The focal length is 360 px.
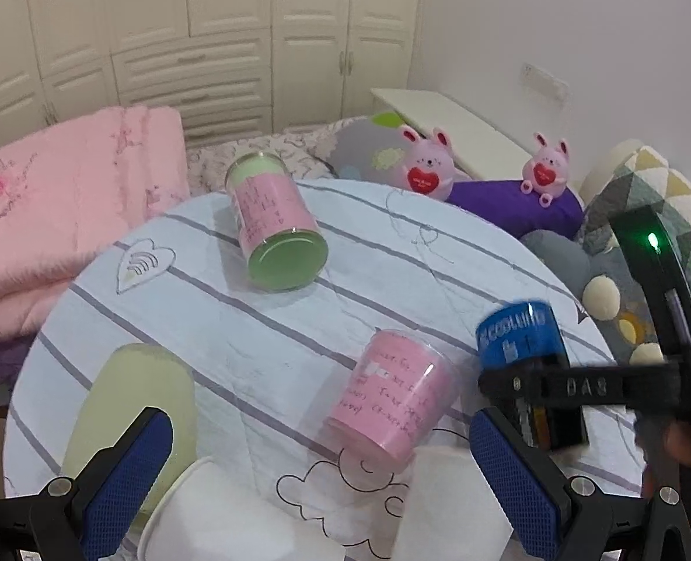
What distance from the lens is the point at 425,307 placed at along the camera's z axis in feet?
1.007

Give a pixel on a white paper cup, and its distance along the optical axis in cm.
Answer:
[239, 547], 11.9 cm

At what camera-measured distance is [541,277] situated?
0.352 m

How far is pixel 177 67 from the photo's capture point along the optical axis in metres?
1.400

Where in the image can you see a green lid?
(288, 262)

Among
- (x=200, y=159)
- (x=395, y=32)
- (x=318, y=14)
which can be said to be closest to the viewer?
(x=200, y=159)

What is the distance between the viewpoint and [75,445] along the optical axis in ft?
0.428

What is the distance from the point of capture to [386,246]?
0.355 meters

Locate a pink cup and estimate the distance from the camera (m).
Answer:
(394, 396), 0.190 m

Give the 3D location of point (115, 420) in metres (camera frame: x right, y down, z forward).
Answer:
(-0.116, 0.070, 0.145)

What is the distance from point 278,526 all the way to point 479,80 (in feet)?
5.651

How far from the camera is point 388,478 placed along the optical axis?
0.668 feet

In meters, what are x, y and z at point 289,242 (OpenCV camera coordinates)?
(-0.042, -0.029, 0.268)

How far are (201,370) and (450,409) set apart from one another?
0.185m

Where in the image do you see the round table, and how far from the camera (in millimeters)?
(384, 249), 352 millimeters

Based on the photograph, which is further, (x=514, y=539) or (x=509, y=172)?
(x=509, y=172)

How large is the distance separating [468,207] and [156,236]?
22.72 inches

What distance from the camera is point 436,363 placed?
0.204 metres

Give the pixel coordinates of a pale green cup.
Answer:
(133,407)

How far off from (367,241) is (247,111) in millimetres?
1700

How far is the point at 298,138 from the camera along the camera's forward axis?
145.0cm
